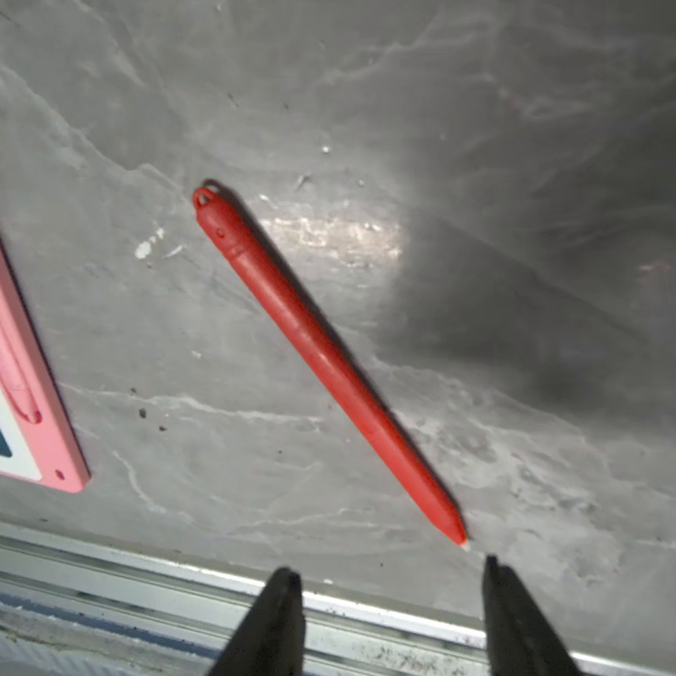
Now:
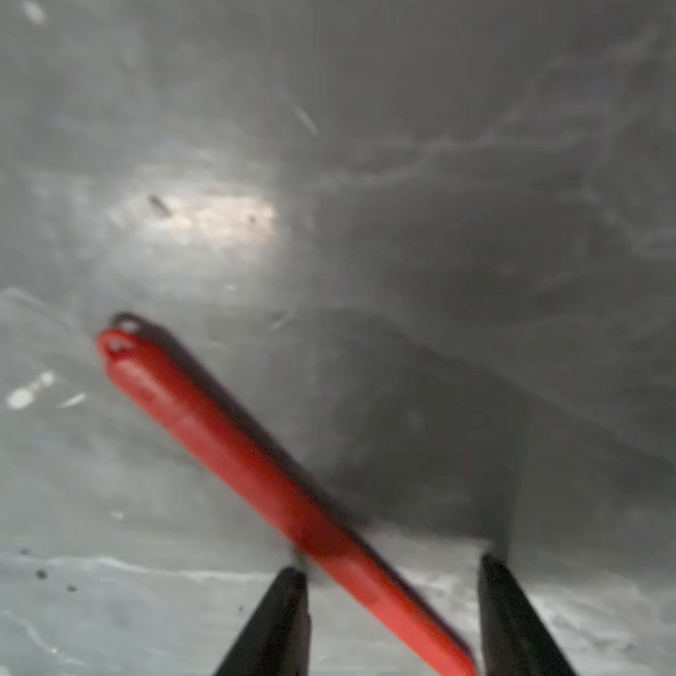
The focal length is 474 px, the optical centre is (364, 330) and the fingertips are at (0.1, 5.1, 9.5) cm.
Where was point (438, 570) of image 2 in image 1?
[425, 413]
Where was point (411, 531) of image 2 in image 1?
[400, 371]
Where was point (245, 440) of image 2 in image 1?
[281, 279]
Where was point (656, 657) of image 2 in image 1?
[616, 522]
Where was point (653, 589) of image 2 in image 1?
[598, 439]
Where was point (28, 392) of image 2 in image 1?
[148, 244]
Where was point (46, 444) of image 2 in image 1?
[155, 289]
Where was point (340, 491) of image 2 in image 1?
[347, 330]
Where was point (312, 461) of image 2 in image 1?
[327, 302]
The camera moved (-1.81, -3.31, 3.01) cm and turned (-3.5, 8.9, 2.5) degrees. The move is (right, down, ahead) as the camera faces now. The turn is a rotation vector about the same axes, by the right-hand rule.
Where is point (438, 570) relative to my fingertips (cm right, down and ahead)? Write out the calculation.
In image 1: (425, 413)
Lens distortion: small
Corrected for the turn = (425, 413) rotated by (3.5, -8.9, -2.5) degrees = (354, 382)
Shift in y = 382 - 570 = -188 px
Pixels from centre = 382 - 330 = 52 px
Depth = (focal length * move down - pixels from centre * move ahead) / shift = (474 * (-3.31) - 52 * 3.01) / (-188) = (-1568.94 - 156.52) / (-188) = -1725.46 / (-188) = 9.2 cm
Right of the camera ≈ 1.4 cm
Down from the camera ≈ 4.4 cm
Offset = (right, down, depth) - fingertips = (1.4, 4.4, 9.2) - (0.1, 5.1, 9.5) = (1.3, -0.7, -0.3) cm
Between the fingers? yes
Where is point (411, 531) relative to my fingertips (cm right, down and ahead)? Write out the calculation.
In image 1: (400, 371)
Lens distortion: small
Corrected for the turn = (400, 371) rotated by (3.5, -8.9, -2.5) degrees = (327, 342)
Shift in y = 342 - 531 = -189 px
Pixels from centre = 342 - 330 = 12 px
Depth = (focal length * move down - pixels from centre * move ahead) / shift = (474 * (-3.31) - 12 * 3.01) / (-189) = (-1568.94 - 36.12) / (-189) = -1605.06 / (-189) = 8.5 cm
Right of the camera ≈ 0.8 cm
Down from the camera ≈ 3.4 cm
Offset = (right, down, depth) - fingertips = (0.8, 3.4, 8.5) - (0.1, 5.1, 9.5) = (0.7, -1.7, -1.0) cm
Between the fingers? no
